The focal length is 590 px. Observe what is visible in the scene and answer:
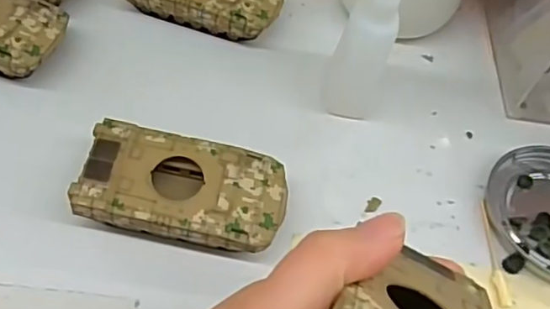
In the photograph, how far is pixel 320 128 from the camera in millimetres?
334

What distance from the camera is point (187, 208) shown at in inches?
10.54

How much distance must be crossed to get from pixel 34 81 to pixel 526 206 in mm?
278

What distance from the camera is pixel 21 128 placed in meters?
0.31

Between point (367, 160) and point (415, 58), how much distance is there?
91 millimetres

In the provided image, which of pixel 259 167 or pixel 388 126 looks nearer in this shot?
pixel 259 167

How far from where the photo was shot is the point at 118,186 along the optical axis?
0.27 m

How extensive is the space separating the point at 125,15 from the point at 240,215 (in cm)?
16.6

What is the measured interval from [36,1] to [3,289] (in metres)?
0.17

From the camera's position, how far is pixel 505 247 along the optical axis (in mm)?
306

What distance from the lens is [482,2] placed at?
16.20 inches

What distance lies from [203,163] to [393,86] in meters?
0.14

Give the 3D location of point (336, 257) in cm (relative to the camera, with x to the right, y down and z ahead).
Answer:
(1.7, 2.9, 16.9)

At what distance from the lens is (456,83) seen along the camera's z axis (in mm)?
370

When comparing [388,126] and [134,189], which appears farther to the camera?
[388,126]

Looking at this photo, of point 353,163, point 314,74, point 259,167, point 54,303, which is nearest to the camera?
point 54,303

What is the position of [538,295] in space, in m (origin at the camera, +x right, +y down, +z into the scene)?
(0.125, 0.067, 0.295)

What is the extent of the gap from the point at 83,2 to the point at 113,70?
5.5 cm

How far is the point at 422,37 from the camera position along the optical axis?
1.270 ft

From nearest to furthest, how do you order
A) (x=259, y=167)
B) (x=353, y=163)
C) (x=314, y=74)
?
(x=259, y=167) → (x=353, y=163) → (x=314, y=74)

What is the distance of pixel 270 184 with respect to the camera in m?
0.28

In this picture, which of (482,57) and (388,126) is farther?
(482,57)

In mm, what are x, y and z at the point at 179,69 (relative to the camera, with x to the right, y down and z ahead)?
(-58, -52, 349)
